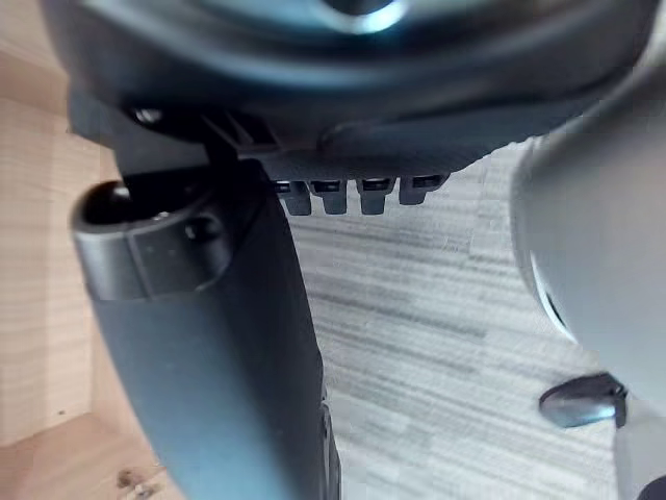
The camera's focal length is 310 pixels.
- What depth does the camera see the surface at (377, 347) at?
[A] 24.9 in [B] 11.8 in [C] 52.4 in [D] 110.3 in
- [A] 24.9 in
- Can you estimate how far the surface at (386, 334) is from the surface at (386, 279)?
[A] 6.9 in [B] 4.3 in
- [B] 4.3 in
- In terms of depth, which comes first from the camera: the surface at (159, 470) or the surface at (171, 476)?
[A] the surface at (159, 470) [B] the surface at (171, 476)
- [B] the surface at (171, 476)
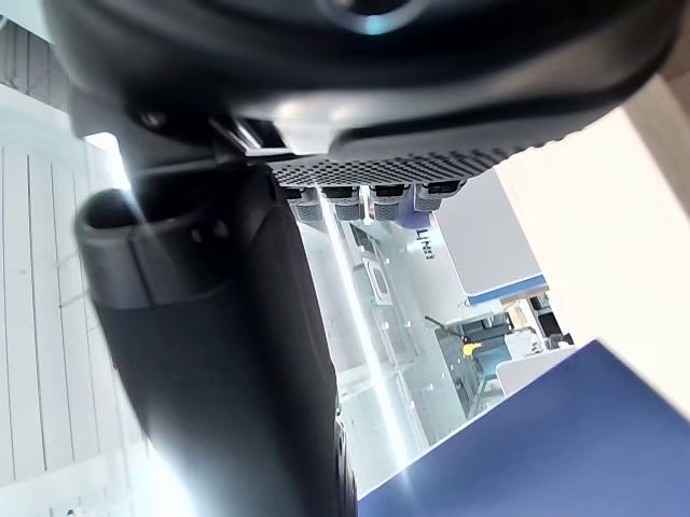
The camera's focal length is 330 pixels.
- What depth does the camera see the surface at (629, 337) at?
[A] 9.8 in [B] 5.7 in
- [A] 9.8 in
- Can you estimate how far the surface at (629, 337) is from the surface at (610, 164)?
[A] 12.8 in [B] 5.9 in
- [B] 5.9 in
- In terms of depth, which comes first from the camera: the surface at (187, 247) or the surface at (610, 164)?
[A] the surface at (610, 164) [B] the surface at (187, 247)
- [B] the surface at (187, 247)
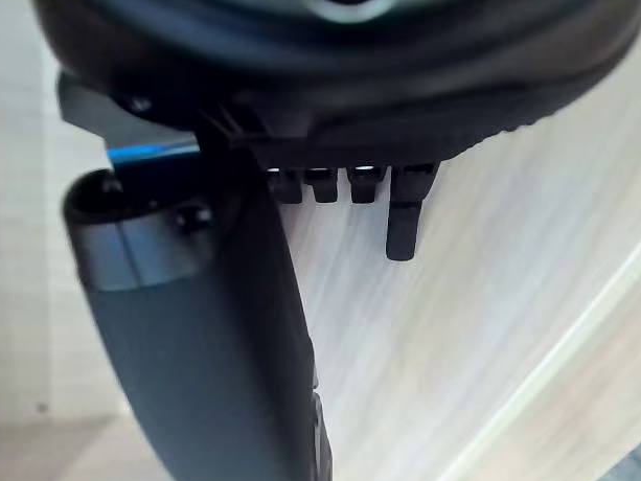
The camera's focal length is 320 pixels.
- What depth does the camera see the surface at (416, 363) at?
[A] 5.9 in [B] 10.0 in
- [A] 5.9 in
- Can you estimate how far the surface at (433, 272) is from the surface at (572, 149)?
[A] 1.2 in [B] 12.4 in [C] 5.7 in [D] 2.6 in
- [D] 2.6 in
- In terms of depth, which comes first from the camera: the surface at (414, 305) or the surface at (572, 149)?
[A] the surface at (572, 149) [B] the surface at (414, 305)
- [A] the surface at (572, 149)
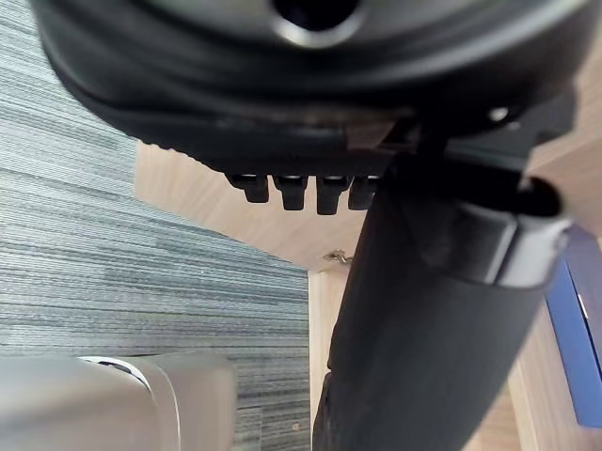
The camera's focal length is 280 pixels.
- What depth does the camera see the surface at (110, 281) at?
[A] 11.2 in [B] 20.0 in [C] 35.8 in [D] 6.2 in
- [B] 20.0 in
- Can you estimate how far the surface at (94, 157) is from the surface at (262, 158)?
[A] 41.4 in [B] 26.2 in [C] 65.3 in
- [B] 26.2 in
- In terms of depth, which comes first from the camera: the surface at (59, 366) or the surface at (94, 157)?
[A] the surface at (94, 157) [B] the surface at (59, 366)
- [B] the surface at (59, 366)
